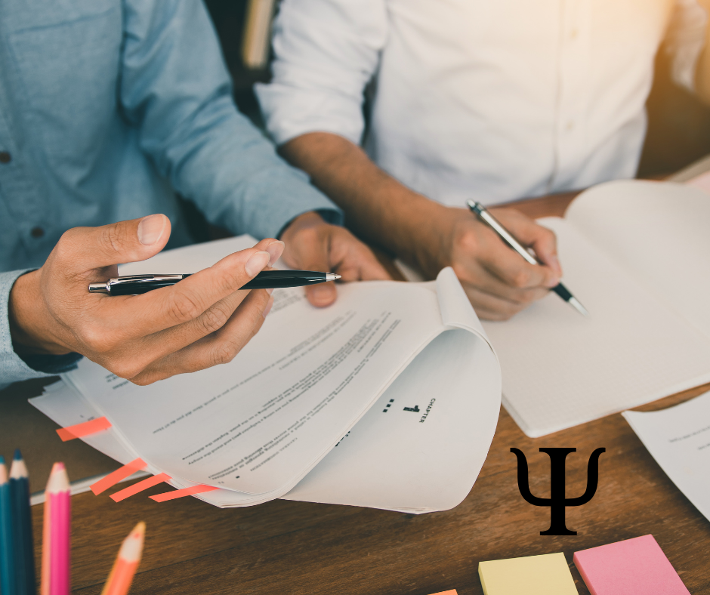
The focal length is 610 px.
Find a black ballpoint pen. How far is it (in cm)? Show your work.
Location: (172, 279)
Endpoints: (88, 288), (338, 277)
Apparent span = sqrt((338 - 88)^2 + (288 - 277)^2) = 250 px
Real span ≈ 13.6 cm
Depth = focal length * real span / apparent span = 610 * 13.6 / 250 = 33.2 cm
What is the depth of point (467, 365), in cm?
36.0
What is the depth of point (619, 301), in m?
0.473
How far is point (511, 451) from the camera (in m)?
0.362
